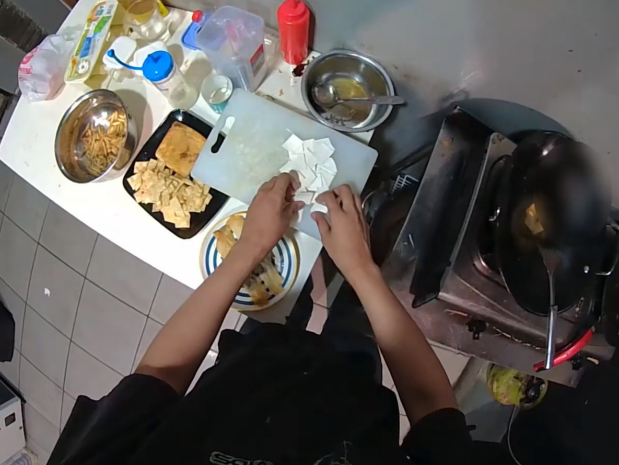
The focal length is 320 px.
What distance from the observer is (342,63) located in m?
0.561

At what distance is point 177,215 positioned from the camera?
62.5 cm

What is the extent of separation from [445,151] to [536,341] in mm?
496

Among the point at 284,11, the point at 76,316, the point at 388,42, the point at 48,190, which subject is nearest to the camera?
the point at 284,11

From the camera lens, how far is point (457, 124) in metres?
0.695

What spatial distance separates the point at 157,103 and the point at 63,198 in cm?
34.1

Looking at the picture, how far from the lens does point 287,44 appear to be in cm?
58.2

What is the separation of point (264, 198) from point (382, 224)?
2.294 ft

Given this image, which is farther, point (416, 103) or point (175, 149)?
point (416, 103)

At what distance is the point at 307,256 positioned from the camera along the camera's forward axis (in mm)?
659

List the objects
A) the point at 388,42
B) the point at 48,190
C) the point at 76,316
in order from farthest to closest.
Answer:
1. the point at 76,316
2. the point at 48,190
3. the point at 388,42

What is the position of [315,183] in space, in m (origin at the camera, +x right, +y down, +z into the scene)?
(0.011, -0.086, 0.562)

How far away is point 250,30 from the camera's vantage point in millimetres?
512

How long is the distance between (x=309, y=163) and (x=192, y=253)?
0.302 m

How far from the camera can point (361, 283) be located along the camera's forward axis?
461 millimetres

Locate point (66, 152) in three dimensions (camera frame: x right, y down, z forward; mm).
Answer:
(-564, -174, 575)

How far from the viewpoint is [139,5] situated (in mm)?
508

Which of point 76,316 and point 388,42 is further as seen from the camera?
point 76,316

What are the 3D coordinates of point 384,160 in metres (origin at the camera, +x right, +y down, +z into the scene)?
(0.289, -0.269, 1.183)

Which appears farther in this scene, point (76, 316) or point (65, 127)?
point (76, 316)

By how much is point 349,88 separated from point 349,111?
2.19 inches

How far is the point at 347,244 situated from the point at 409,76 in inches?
15.62

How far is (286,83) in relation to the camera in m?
0.652
